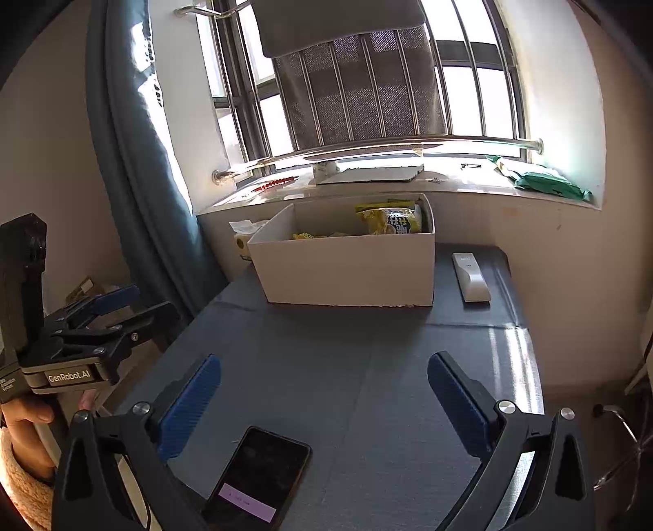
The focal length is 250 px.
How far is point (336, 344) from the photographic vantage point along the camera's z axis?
0.34 meters

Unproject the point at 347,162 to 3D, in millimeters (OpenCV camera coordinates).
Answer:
(109, -512, 986)

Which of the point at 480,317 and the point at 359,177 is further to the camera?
the point at 359,177

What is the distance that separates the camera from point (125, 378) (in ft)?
2.46

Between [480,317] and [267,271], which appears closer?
[480,317]

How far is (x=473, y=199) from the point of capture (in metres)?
0.43

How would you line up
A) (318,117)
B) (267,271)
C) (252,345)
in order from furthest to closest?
(318,117), (267,271), (252,345)

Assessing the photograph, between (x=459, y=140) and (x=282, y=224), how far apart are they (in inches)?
27.96

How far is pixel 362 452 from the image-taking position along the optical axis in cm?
20.4

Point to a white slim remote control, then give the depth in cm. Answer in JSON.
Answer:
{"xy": [469, 278], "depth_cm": 35.0}

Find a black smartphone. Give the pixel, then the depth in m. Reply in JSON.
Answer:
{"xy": [261, 474], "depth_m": 0.187}

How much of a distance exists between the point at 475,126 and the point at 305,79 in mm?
672

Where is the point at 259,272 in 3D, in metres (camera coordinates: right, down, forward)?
(-0.105, -0.017, 0.416)

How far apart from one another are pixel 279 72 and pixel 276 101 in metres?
0.15

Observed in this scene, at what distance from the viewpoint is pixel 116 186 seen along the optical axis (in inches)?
20.85

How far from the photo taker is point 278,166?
116.7 centimetres

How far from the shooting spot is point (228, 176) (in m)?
0.89

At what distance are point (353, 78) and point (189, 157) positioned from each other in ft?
2.18

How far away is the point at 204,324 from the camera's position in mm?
431
